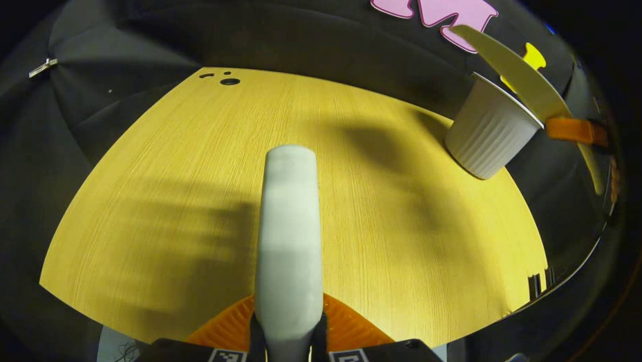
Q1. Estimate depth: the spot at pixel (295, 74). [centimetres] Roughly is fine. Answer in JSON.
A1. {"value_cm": 60}

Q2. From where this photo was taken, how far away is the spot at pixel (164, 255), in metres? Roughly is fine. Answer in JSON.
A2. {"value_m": 0.19}

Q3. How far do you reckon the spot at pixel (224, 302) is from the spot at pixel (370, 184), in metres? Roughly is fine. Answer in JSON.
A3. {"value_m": 0.28}

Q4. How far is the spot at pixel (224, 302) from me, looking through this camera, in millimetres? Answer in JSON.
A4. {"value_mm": 174}

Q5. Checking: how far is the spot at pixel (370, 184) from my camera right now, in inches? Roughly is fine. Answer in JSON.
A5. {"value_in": 14}

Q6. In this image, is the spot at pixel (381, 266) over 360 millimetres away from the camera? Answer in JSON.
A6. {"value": false}

